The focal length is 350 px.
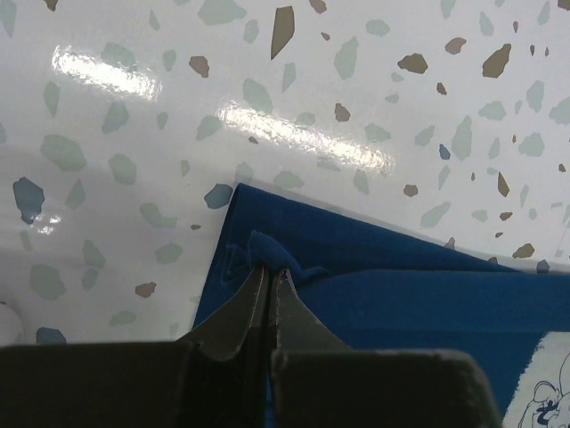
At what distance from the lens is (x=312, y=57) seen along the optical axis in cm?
18.2

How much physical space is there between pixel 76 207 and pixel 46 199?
13 mm

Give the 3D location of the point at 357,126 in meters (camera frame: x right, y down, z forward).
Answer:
(0.038, -0.051, 0.197)

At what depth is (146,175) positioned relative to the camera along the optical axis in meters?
0.174

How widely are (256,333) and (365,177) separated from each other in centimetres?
14.3

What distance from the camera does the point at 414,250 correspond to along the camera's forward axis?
0.226 metres

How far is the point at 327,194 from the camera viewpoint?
0.660 feet

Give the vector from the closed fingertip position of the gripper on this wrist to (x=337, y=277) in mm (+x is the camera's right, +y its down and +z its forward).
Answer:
(38, 14, 70)

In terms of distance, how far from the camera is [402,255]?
8.85 inches

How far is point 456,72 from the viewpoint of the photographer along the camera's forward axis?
0.675 ft

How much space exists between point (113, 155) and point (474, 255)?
9.14 inches

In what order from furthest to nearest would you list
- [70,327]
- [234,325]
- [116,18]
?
[70,327] > [116,18] > [234,325]

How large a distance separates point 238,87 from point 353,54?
0.066 metres

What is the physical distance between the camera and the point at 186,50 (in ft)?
0.546

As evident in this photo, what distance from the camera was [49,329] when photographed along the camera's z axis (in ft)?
0.583

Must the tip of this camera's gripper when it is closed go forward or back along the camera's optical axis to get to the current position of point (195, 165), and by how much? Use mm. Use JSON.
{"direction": "forward", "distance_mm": 31}

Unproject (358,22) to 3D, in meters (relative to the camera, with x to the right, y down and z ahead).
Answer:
(0.036, -0.104, 0.185)

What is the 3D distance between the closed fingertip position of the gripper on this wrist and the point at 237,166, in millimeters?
66

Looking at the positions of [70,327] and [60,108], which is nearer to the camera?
[60,108]

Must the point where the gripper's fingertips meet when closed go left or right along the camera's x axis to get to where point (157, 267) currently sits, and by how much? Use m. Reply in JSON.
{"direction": "left", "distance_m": 0.063}

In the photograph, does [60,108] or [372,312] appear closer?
[60,108]

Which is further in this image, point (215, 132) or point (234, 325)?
point (215, 132)

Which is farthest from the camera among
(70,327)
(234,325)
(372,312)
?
(372,312)

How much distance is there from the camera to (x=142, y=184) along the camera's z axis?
0.572ft

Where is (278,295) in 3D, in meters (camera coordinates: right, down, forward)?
(-0.004, 0.024, 0.107)

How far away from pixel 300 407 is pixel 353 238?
0.186m
